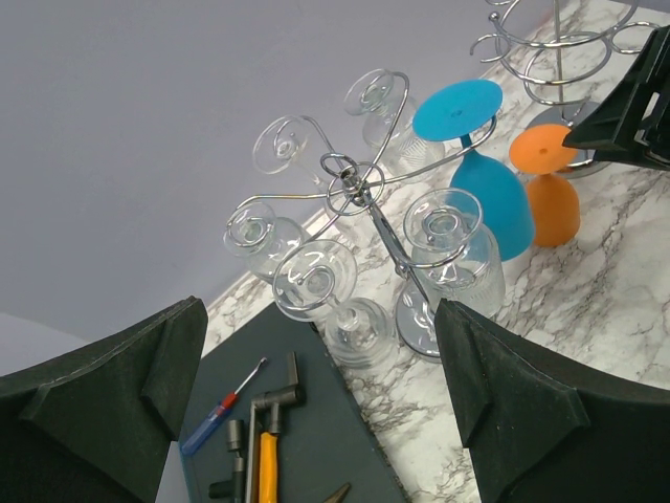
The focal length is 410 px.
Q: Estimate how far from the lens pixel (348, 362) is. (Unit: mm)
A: 642
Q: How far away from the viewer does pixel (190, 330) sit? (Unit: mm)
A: 132
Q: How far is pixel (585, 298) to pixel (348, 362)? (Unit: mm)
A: 347
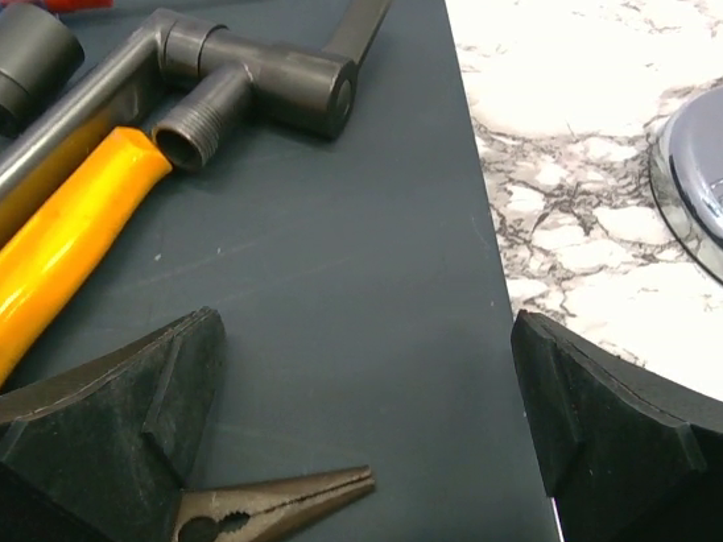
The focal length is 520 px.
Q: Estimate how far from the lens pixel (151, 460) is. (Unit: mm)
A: 111
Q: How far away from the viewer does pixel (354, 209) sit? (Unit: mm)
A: 191
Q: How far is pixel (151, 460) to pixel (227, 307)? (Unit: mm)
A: 65
